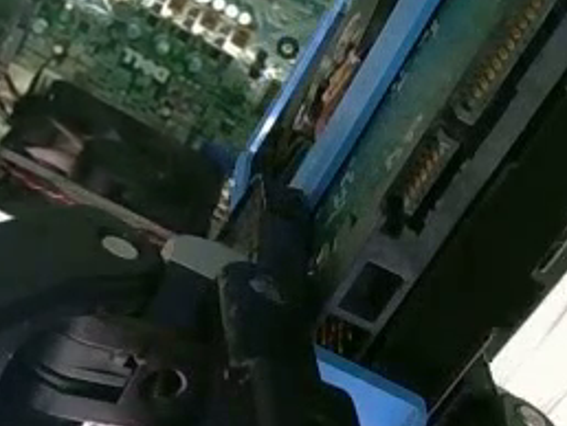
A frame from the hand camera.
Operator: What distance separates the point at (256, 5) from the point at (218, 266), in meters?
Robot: 0.361 m
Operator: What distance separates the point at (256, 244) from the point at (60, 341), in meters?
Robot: 0.042 m
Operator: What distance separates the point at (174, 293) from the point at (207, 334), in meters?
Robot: 0.007 m
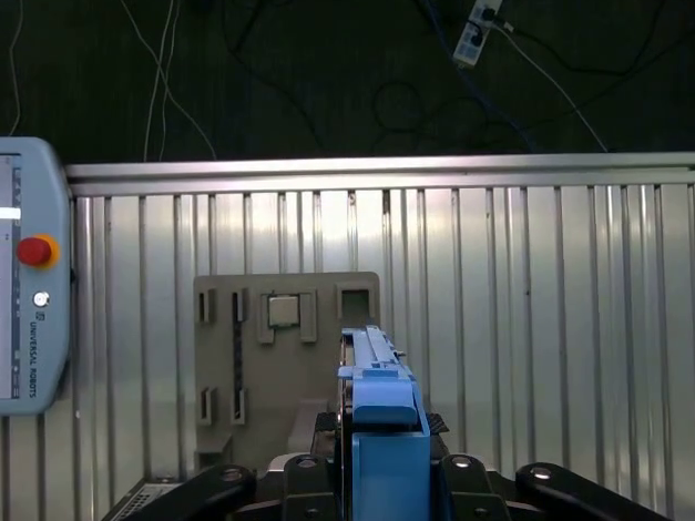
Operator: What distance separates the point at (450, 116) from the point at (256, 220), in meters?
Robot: 1.023 m
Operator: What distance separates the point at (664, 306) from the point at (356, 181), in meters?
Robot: 0.391 m
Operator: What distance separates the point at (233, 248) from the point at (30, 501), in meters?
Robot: 0.366 m
